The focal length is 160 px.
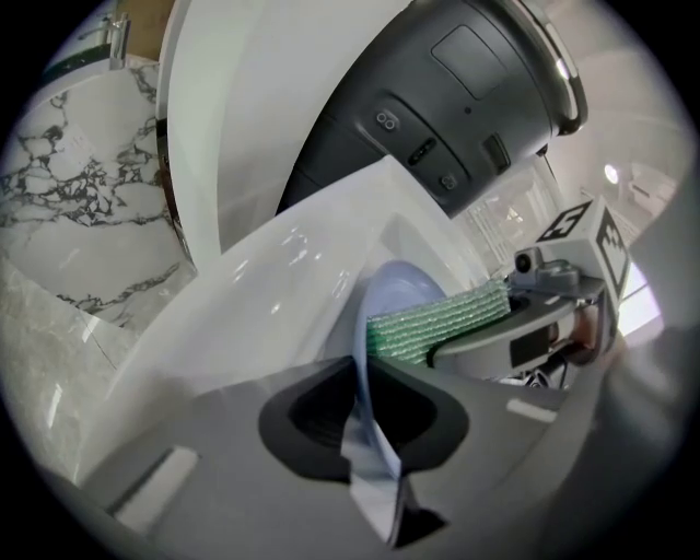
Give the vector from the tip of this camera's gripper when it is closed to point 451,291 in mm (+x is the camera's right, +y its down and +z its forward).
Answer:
(185, -27, 185)

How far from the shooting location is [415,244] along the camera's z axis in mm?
262

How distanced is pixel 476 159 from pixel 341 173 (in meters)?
0.37

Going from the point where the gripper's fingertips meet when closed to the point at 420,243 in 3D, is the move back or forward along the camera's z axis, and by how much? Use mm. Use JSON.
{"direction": "forward", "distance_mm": 148}

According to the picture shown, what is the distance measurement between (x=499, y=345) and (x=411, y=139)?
44.9 cm

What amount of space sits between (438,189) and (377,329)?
48.0 cm

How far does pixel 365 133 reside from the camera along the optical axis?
323 millimetres

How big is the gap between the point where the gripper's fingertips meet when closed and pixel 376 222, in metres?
0.13

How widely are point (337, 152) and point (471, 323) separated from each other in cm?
46.9

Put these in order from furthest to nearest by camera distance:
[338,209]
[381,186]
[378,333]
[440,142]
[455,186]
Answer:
[455,186], [440,142], [381,186], [338,209], [378,333]

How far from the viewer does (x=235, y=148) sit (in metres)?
0.18

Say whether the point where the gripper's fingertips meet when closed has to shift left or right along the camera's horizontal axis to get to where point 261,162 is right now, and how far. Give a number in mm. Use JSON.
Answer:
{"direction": "left", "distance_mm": 192}

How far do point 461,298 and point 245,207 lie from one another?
1.446ft

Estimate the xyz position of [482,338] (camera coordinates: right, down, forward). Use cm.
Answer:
(7.6, 3.5, 7.8)

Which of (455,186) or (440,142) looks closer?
(440,142)

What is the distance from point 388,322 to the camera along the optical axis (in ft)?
0.34

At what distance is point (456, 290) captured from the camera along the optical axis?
0.957 feet

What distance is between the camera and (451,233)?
1.016 feet

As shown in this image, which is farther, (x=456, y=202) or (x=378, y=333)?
(x=456, y=202)

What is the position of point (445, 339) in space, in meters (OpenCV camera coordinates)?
(0.061, 0.040, 0.096)

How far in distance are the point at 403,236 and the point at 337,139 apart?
0.32m

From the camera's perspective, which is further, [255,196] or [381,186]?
[255,196]

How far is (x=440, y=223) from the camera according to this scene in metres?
0.30

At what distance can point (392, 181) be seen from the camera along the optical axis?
0.25 m

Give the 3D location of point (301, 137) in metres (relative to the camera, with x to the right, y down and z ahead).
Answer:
(-0.118, -0.326, 0.302)

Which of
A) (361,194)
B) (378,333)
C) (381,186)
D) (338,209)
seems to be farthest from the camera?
(381,186)

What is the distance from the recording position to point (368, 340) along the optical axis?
0.10 m
